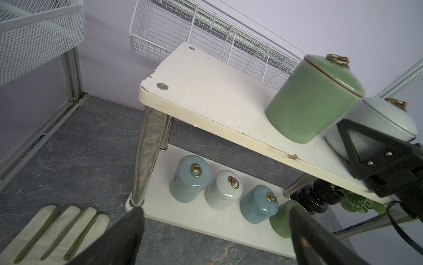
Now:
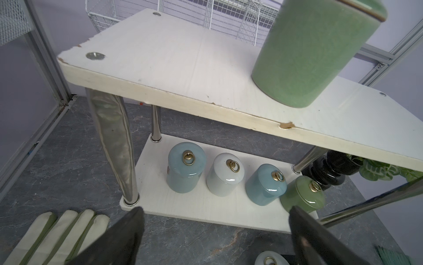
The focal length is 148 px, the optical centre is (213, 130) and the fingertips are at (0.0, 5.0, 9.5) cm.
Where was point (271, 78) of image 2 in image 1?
[282, 119]
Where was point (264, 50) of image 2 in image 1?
[278, 96]
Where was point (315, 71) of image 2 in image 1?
[315, 120]
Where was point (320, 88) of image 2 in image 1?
[317, 132]
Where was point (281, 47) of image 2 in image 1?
[292, 98]
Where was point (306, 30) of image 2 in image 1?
[311, 92]
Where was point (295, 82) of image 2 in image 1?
[300, 125]
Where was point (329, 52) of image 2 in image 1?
[325, 110]
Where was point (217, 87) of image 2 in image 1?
[244, 120]
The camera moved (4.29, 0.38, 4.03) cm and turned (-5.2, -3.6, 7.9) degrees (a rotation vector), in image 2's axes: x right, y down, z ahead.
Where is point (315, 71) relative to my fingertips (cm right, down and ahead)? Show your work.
Match in image 1: (315, 120)
Lens distortion: small, but non-square pixels can throw off triangulation
Depth: about 13.1 cm
Right of the camera: about 9.0 cm
Down from the camera: about -4.9 cm
From the fingertips = (right, down, depth) - fingertips = (9.0, -4.9, 13.1) - (0.0, 5.0, 9.5) = (9.0, -9.9, 3.6) cm
Is that point where the fingertips would close? no
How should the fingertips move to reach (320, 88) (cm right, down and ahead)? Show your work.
Match in image 1: (317, 132)
Lens distortion: small, but non-square pixels can throw off triangulation
Depth: about 14.6 cm
Right of the camera: about 10.5 cm
Down from the camera: about -3.8 cm
From the fingertips = (right, down, depth) - fingertips = (10.5, -3.8, 14.6) - (0.0, 5.0, 9.5) = (10.5, -8.8, 5.1) cm
Is that point where the fingertips would close? no
